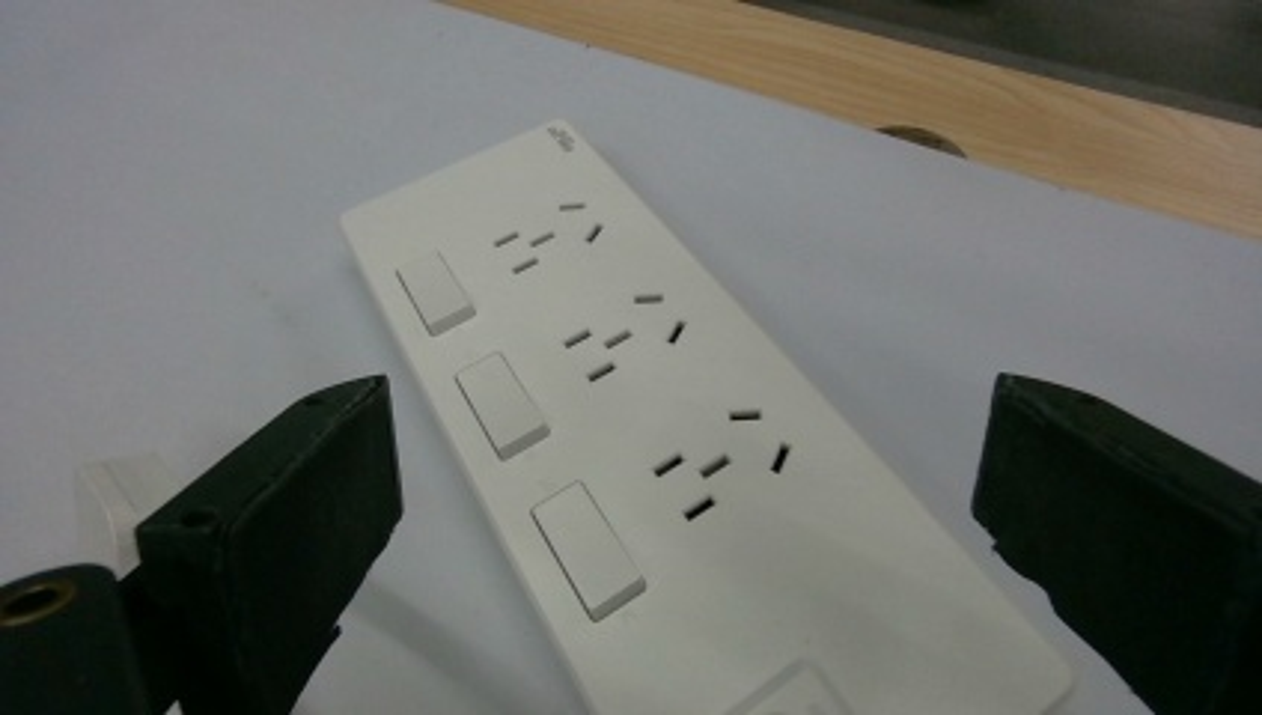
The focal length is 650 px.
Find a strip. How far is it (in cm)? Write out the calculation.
Location: (656, 433)
Opposite edges: (540, 608), (797, 373)
Apparent size = √((797 − 540)² + (608 − 373)²) = 348 px
Actual size ≈ 8.3 cm
Distance from the camera = focal length × actual size ÷ apparent size = 650 × 8.3 ÷ 348 = 15.5 cm
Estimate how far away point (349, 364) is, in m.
0.204
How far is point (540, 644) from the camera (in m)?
0.156
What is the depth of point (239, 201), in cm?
24.8
